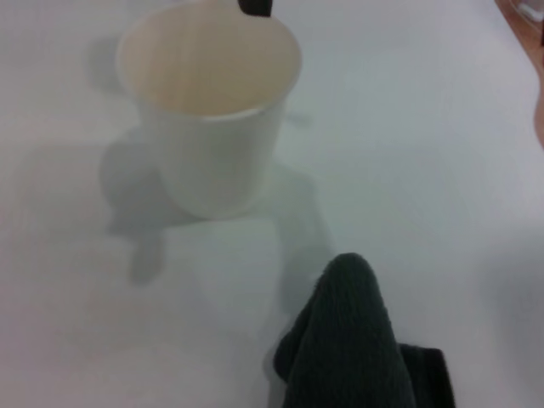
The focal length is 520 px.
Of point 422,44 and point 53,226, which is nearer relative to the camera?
point 53,226

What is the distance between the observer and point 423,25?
0.35 m

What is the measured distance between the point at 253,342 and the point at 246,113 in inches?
3.85

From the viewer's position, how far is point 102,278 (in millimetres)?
231

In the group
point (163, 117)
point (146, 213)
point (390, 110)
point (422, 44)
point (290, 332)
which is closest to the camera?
point (163, 117)

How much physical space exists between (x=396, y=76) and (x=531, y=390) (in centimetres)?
19.0

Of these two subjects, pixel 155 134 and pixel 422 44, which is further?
pixel 422 44

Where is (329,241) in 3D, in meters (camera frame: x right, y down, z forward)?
(0.030, 0.017, 0.250)

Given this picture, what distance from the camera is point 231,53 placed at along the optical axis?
226 millimetres

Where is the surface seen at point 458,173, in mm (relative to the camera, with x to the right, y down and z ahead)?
(103, -17, 280)

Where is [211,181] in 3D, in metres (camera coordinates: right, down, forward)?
(-0.024, -0.011, 0.224)

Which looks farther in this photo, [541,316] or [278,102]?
[541,316]

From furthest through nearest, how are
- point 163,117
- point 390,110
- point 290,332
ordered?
point 390,110 → point 290,332 → point 163,117

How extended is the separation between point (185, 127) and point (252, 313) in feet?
0.29

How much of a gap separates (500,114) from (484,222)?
0.08m

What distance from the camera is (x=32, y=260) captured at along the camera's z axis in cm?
23.4

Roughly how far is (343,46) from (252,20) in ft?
0.43

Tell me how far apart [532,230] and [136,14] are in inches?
10.43

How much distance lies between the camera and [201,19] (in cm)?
21.6

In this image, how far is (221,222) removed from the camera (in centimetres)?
25.2

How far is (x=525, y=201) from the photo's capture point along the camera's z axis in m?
0.27

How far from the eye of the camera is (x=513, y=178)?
28.0 cm

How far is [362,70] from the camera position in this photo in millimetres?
320
